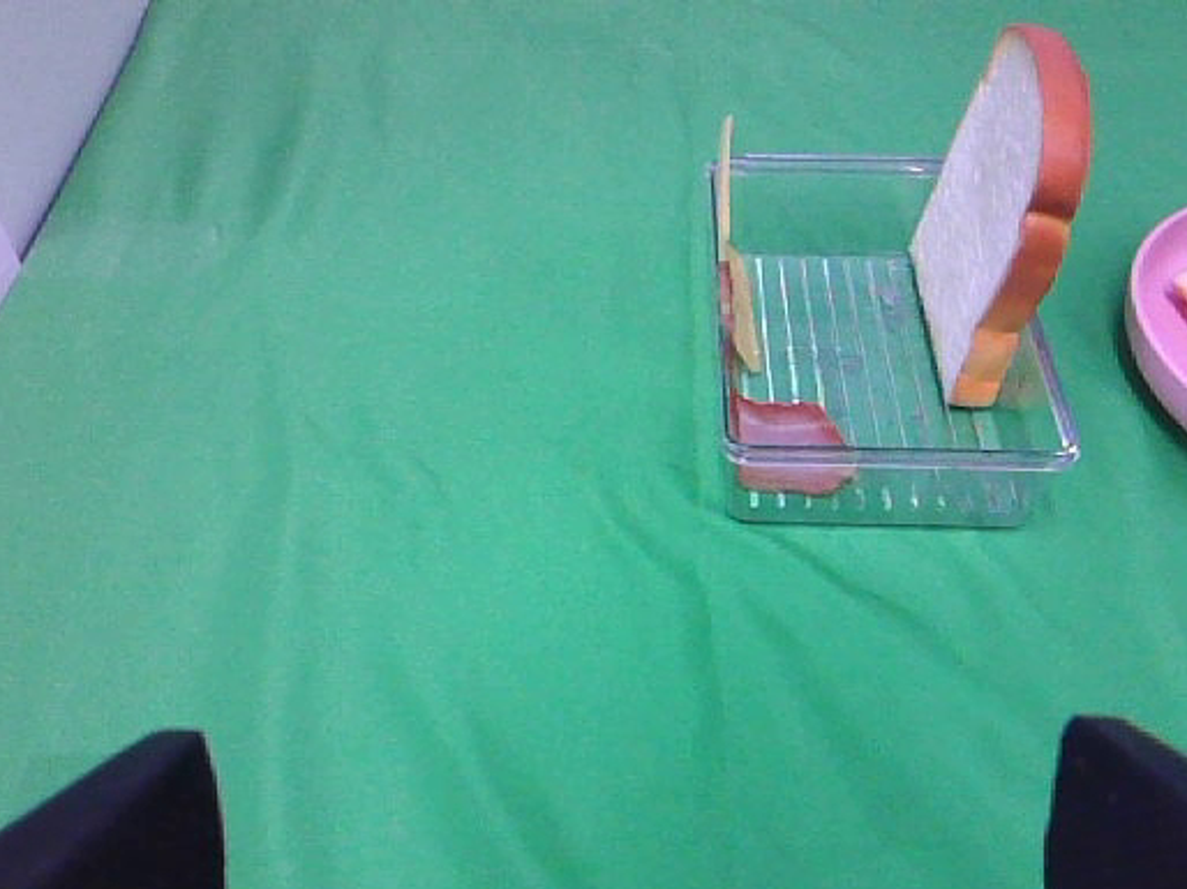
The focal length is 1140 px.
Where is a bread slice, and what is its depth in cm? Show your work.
Location: (989, 243)
Edges: (938, 370), (1069, 47)
Size in pixels = √((1069 - 938)² + (370 - 47)²) = 349 px
Real size ≈ 13.9 cm
Depth = focal length × real size / size in pixels = 1140 × 13.9 / 349 = 45.4 cm
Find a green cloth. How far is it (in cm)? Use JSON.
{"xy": [633, 797], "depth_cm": 38.5}
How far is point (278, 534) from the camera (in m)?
0.453
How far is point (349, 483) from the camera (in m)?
0.470
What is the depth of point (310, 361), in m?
0.516
